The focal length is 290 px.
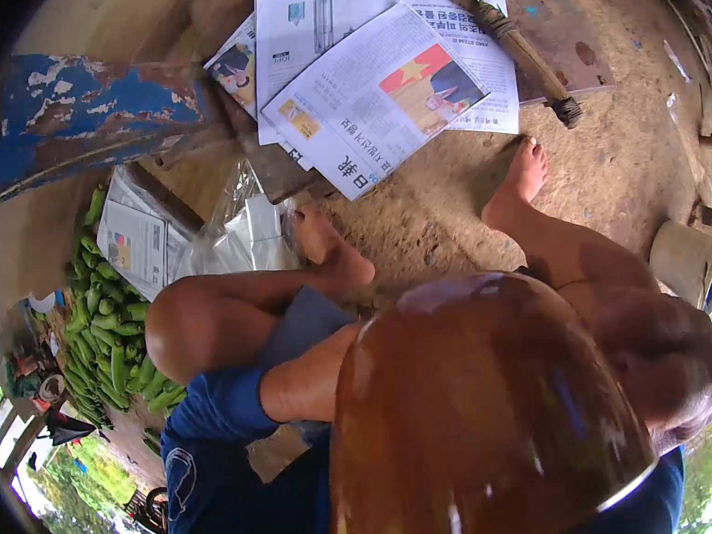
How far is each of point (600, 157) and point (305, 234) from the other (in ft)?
2.675

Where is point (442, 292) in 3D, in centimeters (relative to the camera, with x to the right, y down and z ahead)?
(21.9, 6.5, 70.4)

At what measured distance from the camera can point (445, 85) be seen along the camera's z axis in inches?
13.24

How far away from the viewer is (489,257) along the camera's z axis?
2.148 ft

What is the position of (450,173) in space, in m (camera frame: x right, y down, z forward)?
(0.212, -0.215, 0.598)

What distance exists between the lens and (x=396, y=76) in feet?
1.103

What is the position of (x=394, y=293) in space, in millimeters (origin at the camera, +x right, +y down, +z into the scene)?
(95, 67, 708)

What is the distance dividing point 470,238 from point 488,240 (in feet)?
0.160

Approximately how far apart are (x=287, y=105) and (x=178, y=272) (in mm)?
514

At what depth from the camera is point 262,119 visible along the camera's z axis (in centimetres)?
36.5

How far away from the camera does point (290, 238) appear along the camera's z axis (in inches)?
24.83

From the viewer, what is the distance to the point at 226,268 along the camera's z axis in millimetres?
618

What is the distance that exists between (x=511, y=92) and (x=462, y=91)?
0.272ft

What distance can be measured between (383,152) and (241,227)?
1.245 ft

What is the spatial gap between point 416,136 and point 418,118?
28 mm

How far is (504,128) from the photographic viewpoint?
13.95 inches

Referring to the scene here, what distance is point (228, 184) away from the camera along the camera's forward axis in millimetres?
596

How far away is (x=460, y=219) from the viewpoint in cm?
63.0
